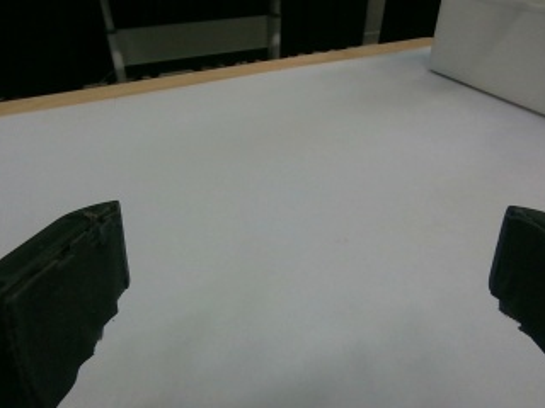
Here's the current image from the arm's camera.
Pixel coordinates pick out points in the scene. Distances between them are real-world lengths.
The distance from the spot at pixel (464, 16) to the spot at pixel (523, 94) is 0.111 m.
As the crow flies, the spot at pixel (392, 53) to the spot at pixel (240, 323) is 0.494 m.
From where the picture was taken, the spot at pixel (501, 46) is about 0.384 m away.
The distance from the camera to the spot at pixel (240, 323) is 0.178 m.
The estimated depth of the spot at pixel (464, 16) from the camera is 0.408 m.
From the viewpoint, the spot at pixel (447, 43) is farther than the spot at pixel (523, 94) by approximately 0.057 m.
